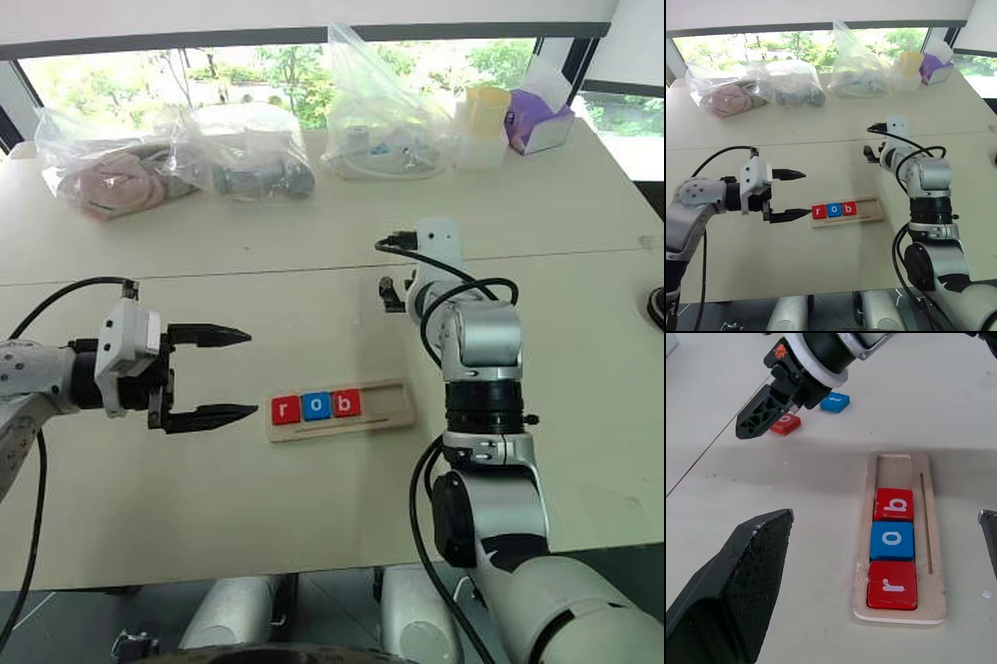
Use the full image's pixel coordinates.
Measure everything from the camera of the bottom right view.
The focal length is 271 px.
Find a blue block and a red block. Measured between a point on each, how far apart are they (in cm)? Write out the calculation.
Blue block: pixel (835, 402), depth: about 34.8 cm
Red block: pixel (787, 423), depth: about 31.7 cm
Gap across the image: about 6.5 cm
Depth gap = 34.8 - 31.7 = 3.1 cm
Straight-line distance = sqrt(gap across the image^2 + depth gap^2) = sqrt(6.5^2 + 3.1^2) = 7.2 cm
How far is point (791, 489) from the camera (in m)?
0.254
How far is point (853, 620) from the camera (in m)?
0.171
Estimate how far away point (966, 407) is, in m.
0.343
